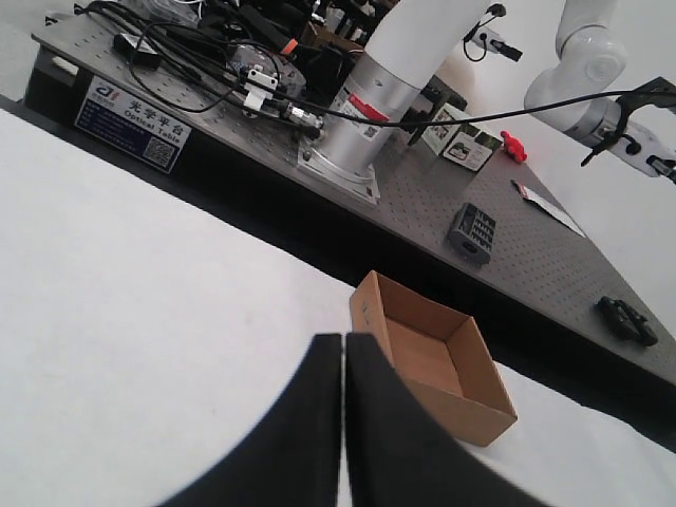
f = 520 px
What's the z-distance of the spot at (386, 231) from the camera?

The spot at (386, 231) sits about 67.3 centimetres away.

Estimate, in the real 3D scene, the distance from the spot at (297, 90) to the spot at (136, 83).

Somewhere around 22.6 centimetres.

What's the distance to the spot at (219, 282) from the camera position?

It's roughly 48.8 centimetres from the lens.

